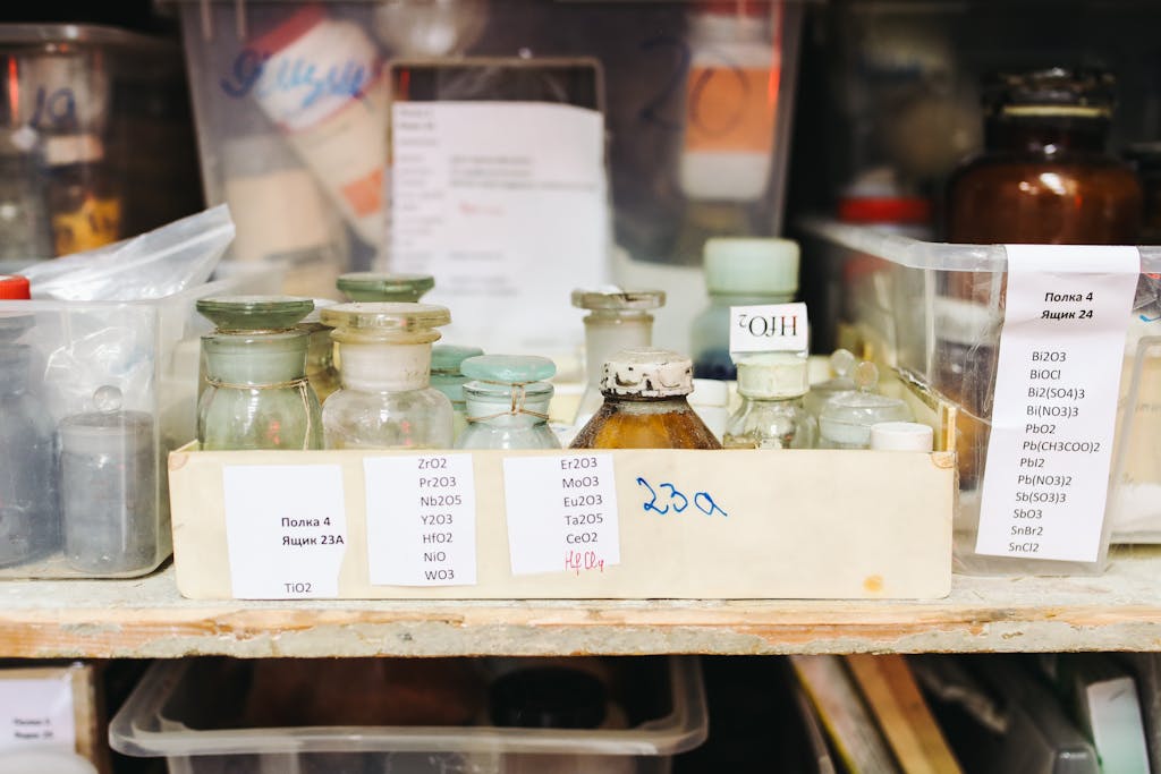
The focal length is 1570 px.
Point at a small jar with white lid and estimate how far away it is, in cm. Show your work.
Position in the image: (387, 379)
Opposite edges: (382, 303), (390, 448)
Apparent span = sqrt((390 - 382)^2 + (448 - 303)^2) = 145 px
True span: about 6.5 cm
Distance from the camera = focal length * true span / apparent span = 1570 * 6.5 / 145 = 70.4 cm
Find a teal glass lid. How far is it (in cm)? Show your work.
Position in the image: (254, 312)
Opposite edges: (198, 311), (312, 309)
Apparent span = sqrt((312 - 198)^2 + (311 - 309)^2) = 114 px
True span: about 5.1 cm
Distance from the camera = focal length * true span / apparent span = 1570 * 5.1 / 114 = 70.2 cm
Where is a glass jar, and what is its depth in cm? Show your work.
Position in the image: (1045, 167)
Opposite edges: (975, 297), (1096, 71)
Apparent span = sqrt((1096 - 975)^2 + (297 - 71)^2) = 256 px
True span: about 13.2 cm
Distance from the camera = focal length * true span / apparent span = 1570 * 13.2 / 256 = 81.0 cm
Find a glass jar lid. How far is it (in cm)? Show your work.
Position in the image: (386, 322)
Opposite edges: (323, 322), (449, 322)
Apparent span = 449 - 323 = 126 px
True span: about 5.6 cm
Distance from the camera = focal length * true span / apparent span = 1570 * 5.6 / 126 = 69.8 cm
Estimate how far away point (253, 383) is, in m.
0.710
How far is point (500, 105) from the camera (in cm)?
91.4
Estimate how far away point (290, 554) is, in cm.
69.0
